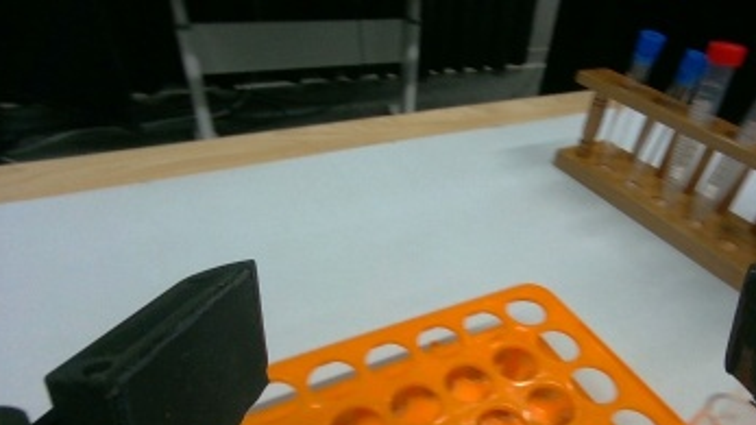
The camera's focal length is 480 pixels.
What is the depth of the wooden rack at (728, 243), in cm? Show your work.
Actual size ~ 8.3 cm
Edge pixels: (696, 259), (746, 148)
Size in the image = sqrt((746 - 696)**2 + (259 - 148)**2) = 122 px
Depth = focal length * actual size / size in the image = 480 * 8.3 / 122 = 32.7 cm
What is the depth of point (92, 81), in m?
1.373
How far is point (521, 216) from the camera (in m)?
0.364
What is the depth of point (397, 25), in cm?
173.0
